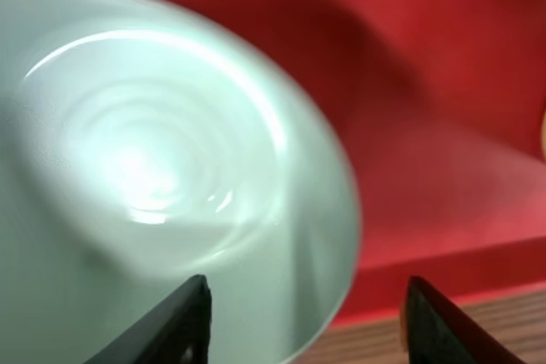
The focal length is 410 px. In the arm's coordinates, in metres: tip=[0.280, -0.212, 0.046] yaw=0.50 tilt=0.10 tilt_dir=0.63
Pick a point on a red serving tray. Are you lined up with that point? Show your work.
Red serving tray: pixel (428, 25)
Going straight down, the gripper lands at: (299, 226)
Offset right in the image ≈ 0.041 m
Offset up in the image ≈ 0.054 m
Image right, in the arm's axes = (cos(yaw), sin(yaw)) = (cos(0.50), sin(0.50)) = (0.878, 0.479)
Image up, in the arm's axes = (-sin(yaw), cos(yaw)) = (-0.479, 0.878)
Move = offset right · image right + offset up · image up = 0.041 · (0.878, 0.479) + 0.054 · (-0.479, 0.878) = (0.010, 0.067) m
Goal = tip + move = (0.280, -0.212) + (0.010, 0.067) = (0.290, -0.145) m
Distance to move = √(0.010² + 0.067²) = 0.068 m
Lined up (within 0.02 m)? 0.068 ≥ 0.02, so no
